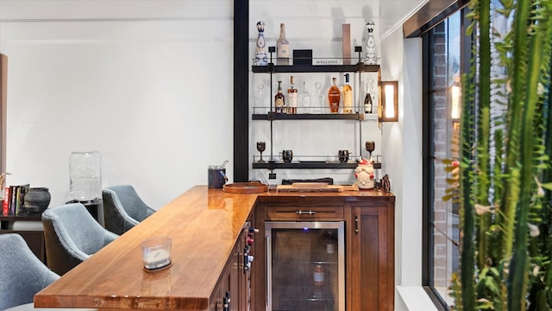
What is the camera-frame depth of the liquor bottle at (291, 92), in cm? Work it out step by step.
Opposite edges: (293, 75), (291, 113)
Actual span across the line of sight ≈ 33.6 cm
Apparent span = √((293 − 291)² + (113 − 75)²) = 38 px
Focal length ≈ 460 px
Depth = focal length × actual span / apparent span = 460 × 33.6 / 38 = 406.7 cm
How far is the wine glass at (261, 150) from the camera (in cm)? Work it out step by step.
Opposite edges: (261, 141), (261, 162)
Actual span across the line of sight ≈ 18.6 cm
Apparent span = 162 − 141 = 21 px
Depth = focal length × actual span / apparent span = 460 × 18.6 / 21 = 407.4 cm
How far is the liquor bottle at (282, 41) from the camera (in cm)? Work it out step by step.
Opposite edges: (282, 22), (283, 64)
Actual span across the line of sight ≈ 37.5 cm
Apparent span = √((283 − 282)² + (64 − 22)²) = 42 px
Depth = focal length × actual span / apparent span = 460 × 37.5 / 42 = 410.7 cm
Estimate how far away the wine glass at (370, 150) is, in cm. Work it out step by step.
Opposite edges: (370, 141), (370, 160)
Actual span across the line of sight ≈ 16.7 cm
Apparent span = 160 − 141 = 19 px
Depth = focal length × actual span / apparent span = 460 × 16.7 / 19 = 404.3 cm
